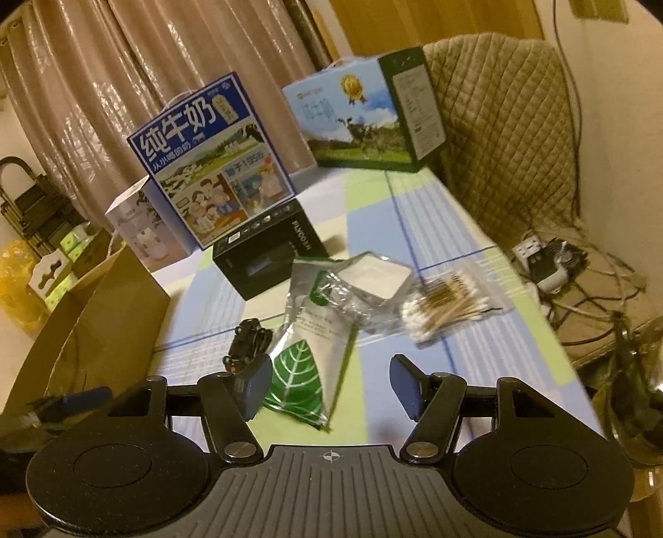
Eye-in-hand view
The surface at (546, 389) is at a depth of 180 millimetres.
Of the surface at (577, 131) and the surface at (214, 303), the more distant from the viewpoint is the surface at (577, 131).
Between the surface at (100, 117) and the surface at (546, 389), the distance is 2067 millimetres.
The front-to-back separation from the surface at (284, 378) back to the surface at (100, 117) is 949 millimetres.
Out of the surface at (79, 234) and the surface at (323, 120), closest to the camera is the surface at (323, 120).
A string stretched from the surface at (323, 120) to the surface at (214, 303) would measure 398 millimetres.
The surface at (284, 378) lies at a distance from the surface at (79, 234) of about 1648 millimetres.
